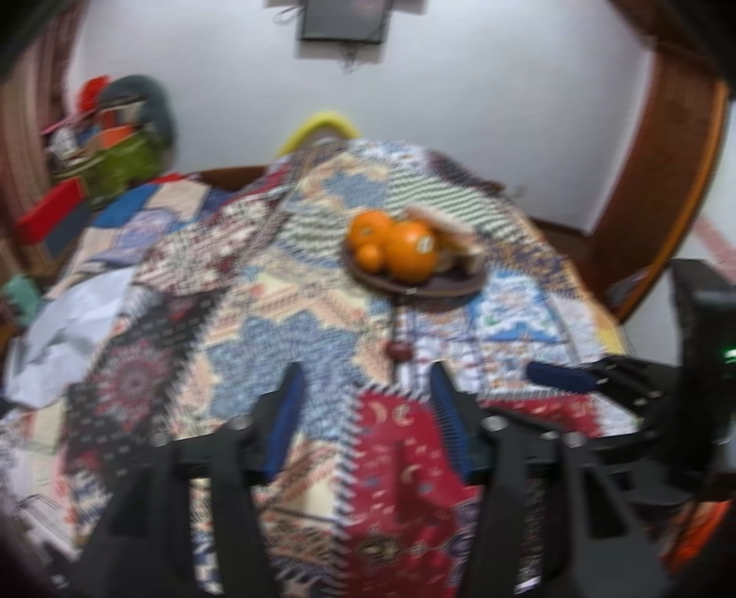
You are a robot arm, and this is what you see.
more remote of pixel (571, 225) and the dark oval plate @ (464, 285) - Pixel (571, 225)
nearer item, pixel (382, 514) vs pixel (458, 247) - Pixel (382, 514)
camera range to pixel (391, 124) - 51 in
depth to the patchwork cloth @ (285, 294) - 11 in
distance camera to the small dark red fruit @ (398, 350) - 10 in
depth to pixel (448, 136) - 53 in
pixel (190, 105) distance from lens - 40 in
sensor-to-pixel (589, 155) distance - 54 in
